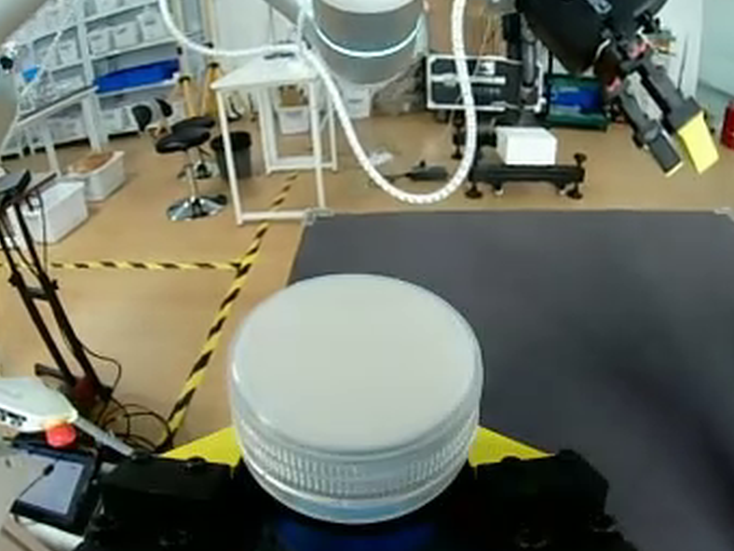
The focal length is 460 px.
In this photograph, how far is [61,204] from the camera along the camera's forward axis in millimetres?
2100

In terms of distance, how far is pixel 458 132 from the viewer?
280.5 centimetres

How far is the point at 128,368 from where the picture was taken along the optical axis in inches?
54.40

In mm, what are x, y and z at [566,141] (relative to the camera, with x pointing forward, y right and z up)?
(3052, 1476, 984)

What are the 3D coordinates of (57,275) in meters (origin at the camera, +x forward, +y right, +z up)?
(1.867, -1.515, -0.013)

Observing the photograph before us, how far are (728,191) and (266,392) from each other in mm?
3359

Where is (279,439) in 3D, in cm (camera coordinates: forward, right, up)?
(6.7, -1.4, -2.5)

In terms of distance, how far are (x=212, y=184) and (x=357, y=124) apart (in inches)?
54.38

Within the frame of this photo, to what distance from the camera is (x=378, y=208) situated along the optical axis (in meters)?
2.28

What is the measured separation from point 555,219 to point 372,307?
0.56 m

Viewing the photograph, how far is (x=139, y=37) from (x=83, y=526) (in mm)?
3818

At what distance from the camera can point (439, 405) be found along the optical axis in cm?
7.1

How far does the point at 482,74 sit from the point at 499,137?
931 millimetres

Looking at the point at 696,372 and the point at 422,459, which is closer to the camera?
the point at 422,459

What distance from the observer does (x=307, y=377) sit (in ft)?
0.24

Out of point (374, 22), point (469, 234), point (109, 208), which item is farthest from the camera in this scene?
point (109, 208)

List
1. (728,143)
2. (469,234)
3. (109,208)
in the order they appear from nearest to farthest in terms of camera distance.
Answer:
(469,234) → (109,208) → (728,143)

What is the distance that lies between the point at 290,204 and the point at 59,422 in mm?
2089

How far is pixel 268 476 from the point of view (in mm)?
72

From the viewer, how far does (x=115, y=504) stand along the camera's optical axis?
7.0 centimetres

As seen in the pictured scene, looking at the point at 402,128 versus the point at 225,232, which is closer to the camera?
the point at 225,232

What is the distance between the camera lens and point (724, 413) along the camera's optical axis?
29.1cm
